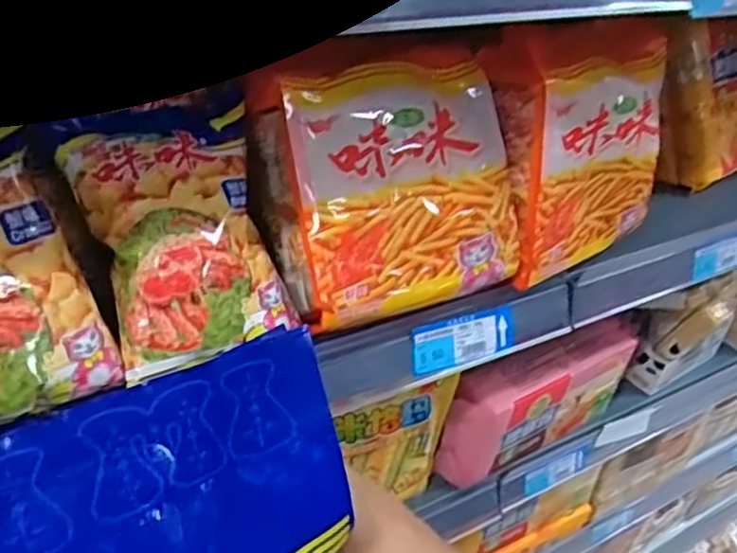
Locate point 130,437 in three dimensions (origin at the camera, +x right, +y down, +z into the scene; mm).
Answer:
(-76, 51, 227)

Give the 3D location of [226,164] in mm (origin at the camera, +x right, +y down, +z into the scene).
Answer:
(-92, -73, 463)

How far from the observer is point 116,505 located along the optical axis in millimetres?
225

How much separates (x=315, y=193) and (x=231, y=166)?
5.7 centimetres

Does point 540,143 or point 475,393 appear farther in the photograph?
point 475,393

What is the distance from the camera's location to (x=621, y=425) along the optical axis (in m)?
0.91

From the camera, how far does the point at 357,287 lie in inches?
19.28

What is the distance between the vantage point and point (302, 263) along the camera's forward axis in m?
0.48

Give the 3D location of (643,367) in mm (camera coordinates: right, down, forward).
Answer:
(364, 121, 942)

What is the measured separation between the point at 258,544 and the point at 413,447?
0.45 meters

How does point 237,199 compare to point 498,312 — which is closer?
point 237,199

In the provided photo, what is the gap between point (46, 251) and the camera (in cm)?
39.7

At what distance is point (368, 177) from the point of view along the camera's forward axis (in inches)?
19.32

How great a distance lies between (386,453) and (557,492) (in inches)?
14.82

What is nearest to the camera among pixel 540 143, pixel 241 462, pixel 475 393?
pixel 241 462

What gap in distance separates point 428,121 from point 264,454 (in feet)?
1.06

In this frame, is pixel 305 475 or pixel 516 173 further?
pixel 516 173

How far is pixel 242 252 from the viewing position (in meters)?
0.46

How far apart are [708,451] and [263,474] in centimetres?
116.2

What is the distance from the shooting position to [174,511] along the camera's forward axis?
0.778 feet

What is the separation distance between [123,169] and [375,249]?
0.17m

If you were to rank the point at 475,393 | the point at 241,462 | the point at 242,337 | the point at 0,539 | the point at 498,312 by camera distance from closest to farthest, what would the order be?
1. the point at 0,539
2. the point at 241,462
3. the point at 242,337
4. the point at 498,312
5. the point at 475,393

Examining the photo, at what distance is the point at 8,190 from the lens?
0.39m
